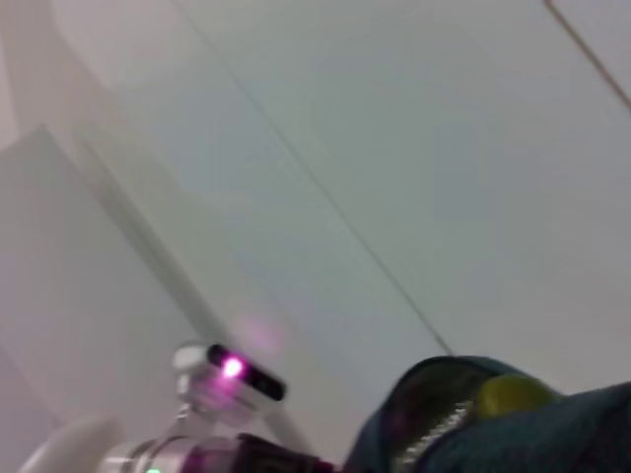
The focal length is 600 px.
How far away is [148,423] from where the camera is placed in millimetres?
1260

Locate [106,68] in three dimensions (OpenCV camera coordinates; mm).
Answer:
(-352, -278, 986)

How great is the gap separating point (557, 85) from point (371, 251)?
12.10 inches

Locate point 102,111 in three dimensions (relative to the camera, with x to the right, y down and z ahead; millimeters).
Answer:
(-402, -231, 1100)

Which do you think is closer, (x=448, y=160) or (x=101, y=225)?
(x=448, y=160)

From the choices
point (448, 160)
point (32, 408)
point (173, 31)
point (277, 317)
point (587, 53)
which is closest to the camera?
point (587, 53)

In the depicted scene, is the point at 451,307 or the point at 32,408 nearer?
the point at 451,307

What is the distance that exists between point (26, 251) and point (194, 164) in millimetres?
633

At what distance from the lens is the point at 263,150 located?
751mm

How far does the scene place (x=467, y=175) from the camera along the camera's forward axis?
0.532 m

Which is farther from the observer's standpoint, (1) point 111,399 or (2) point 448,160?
(1) point 111,399

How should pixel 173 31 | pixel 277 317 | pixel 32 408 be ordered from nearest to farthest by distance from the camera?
pixel 173 31
pixel 277 317
pixel 32 408

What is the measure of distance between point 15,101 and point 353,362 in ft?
3.978

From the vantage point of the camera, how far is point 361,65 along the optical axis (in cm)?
55.7

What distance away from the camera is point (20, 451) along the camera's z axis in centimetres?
122.8

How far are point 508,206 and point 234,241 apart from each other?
0.535 meters

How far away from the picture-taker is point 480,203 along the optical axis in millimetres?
536

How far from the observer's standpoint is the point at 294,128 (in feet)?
2.231

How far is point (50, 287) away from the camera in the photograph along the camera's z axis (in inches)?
51.75

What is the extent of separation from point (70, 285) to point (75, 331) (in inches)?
4.03

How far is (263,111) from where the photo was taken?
0.708 metres

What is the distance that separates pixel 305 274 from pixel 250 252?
134 mm

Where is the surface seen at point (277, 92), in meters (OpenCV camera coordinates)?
(-0.050, -0.164, 0.669)
